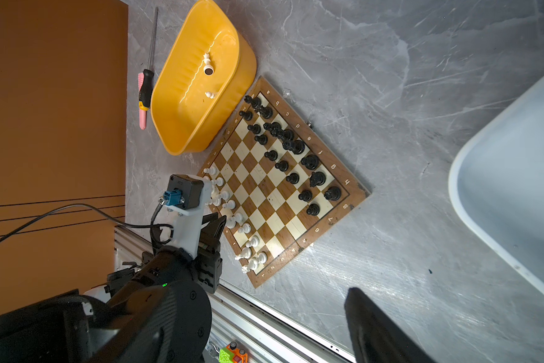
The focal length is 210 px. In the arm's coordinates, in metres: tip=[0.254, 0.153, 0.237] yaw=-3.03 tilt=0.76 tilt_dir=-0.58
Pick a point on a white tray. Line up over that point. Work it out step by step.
White tray: pixel (500, 199)
Going straight down, the gripper lands at: (358, 218)
Gap right in the image ~ 0.125 m
Gap up in the image ~ 0.031 m
Image right, in the arm's axes = (cos(yaw), sin(yaw)) = (cos(-3.03), sin(-3.03)) = (-0.994, -0.111)
Image up, in the arm's axes = (-sin(yaw), cos(yaw)) = (0.111, -0.994)
Move = gap right * image right + gap up * image up = 0.125 * (-0.994, -0.111) + 0.031 * (0.111, -0.994) = (-0.121, -0.045) m
Target = tip + move = (0.254, 0.153) + (-0.121, -0.045) = (0.133, 0.108) m
Distance to move = sqrt((-0.121)**2 + (-0.045)**2) = 0.129 m
Lined up before moving (within 0.02 m)? 0.129 >= 0.02, so no
